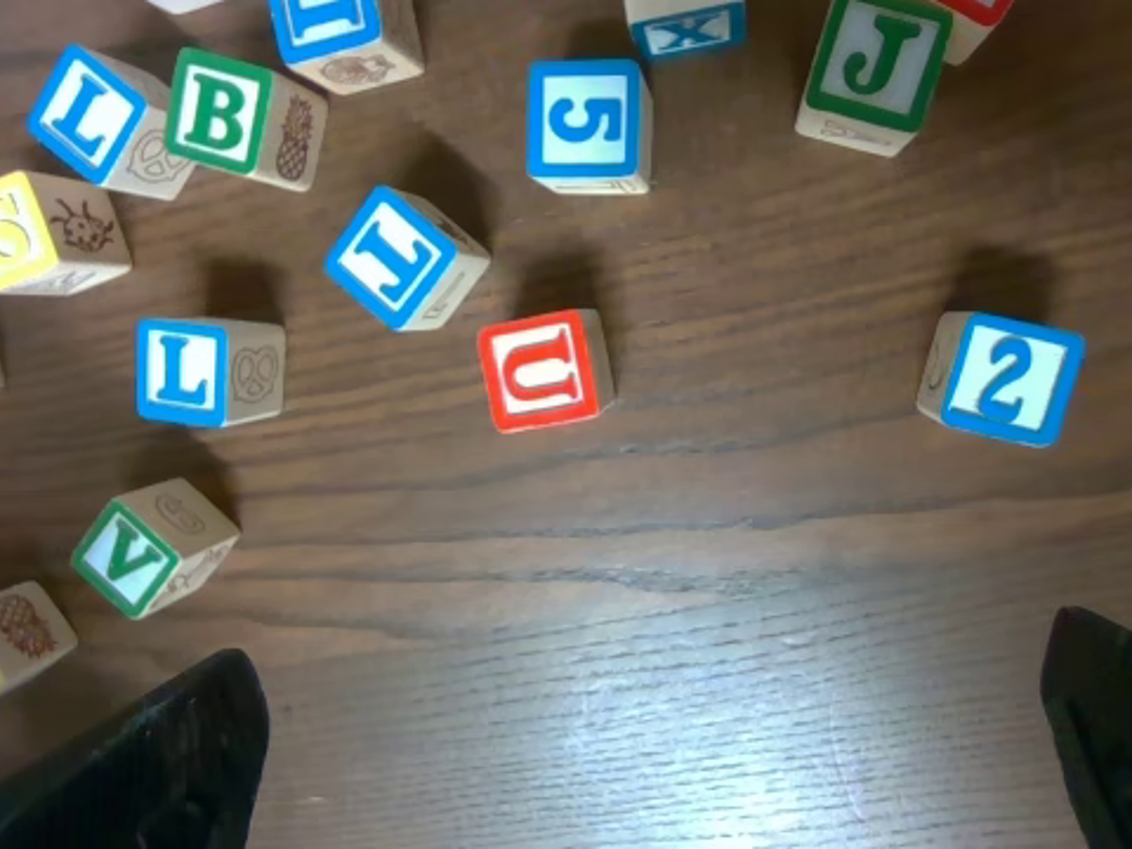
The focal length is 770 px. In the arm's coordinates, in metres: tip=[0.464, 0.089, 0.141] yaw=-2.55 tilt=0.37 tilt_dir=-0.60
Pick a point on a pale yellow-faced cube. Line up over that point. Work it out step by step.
Pale yellow-faced cube: at (34, 222)
Where the gripper would land: (700, 495)
Error right in the picture: about -0.199 m
Error up in the picture: about 0.082 m
Picture right, in the arm's axes = (cos(yaw), sin(yaw)) = (cos(-2.55), sin(-2.55)) = (-0.830, -0.558)
Picture up, in the arm's axes = (-sin(yaw), cos(yaw)) = (0.558, -0.830)
Move = error right * picture right + error up * picture up = -0.199 * (-0.830, -0.558) + 0.082 * (0.558, -0.830) = (0.211, 0.043) m
New position = tip + move = (0.464, 0.089) + (0.211, 0.043) = (0.675, 0.132) m
Distance to move = sqrt(0.211^2 + 0.043^2) = 0.215 m
Lined up to begin with (within 0.02 m)? 0.215 >= 0.02, so no
